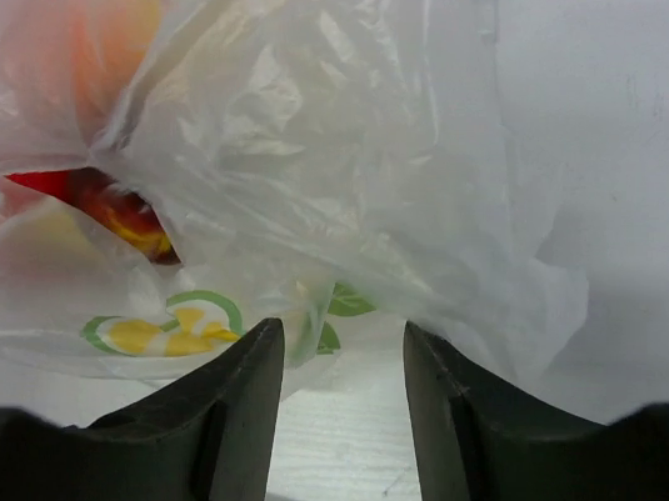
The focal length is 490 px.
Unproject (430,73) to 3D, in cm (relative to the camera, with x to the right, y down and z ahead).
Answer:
(4.5, -8.2, 22.9)

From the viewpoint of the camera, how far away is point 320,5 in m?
0.23

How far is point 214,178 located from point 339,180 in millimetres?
57

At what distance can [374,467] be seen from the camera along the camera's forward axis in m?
0.23

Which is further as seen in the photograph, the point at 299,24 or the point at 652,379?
the point at 299,24

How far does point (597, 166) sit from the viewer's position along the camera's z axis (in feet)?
0.68

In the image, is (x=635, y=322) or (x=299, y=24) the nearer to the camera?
(x=635, y=322)

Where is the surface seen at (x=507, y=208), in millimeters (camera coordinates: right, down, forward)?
(75, -18, 214)

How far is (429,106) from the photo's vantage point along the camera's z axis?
0.23 metres

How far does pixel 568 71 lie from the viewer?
0.21 m

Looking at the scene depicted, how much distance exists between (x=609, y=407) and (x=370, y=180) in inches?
5.42

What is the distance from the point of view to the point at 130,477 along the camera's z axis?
0.167ft

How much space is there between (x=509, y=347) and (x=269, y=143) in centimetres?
13.9

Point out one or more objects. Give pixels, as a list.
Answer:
- orange fruit (71,38)
- red fruit (84,194)

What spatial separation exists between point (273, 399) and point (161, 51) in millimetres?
174

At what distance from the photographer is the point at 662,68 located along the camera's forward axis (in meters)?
0.20

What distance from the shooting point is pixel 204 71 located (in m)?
0.23
